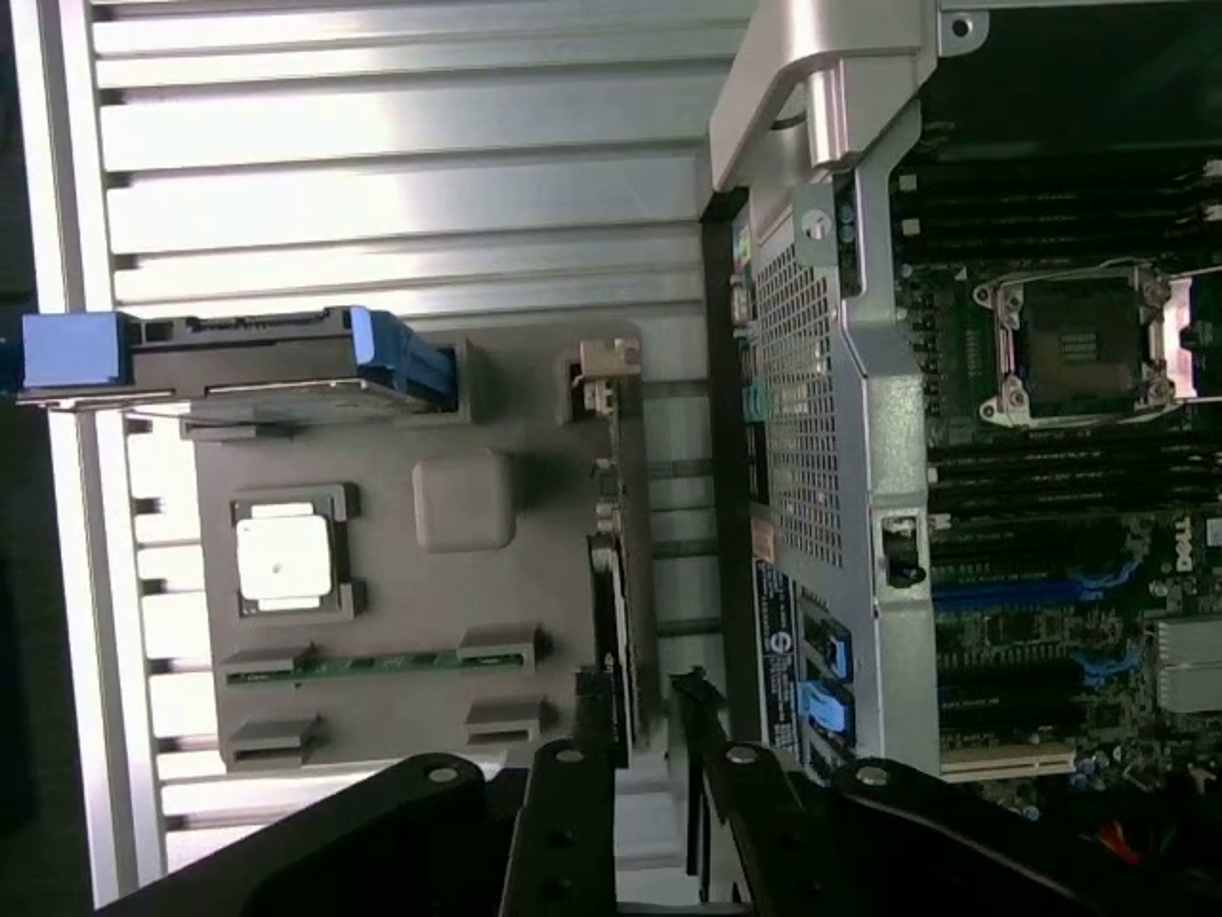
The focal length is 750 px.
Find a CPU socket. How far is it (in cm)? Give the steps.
Position in the image: (1079, 333)
Endpoints: (998, 351), (1162, 343)
Size in the image = √((1162 - 998)² + (351 - 343)²) = 164 px
Actual size ≈ 8.0 cm
Distance from the camera = focal length · actual size / size in the image = 750 · 8.0 / 164 = 36.6 cm
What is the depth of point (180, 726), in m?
0.37
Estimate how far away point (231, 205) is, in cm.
36.8
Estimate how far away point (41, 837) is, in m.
1.28
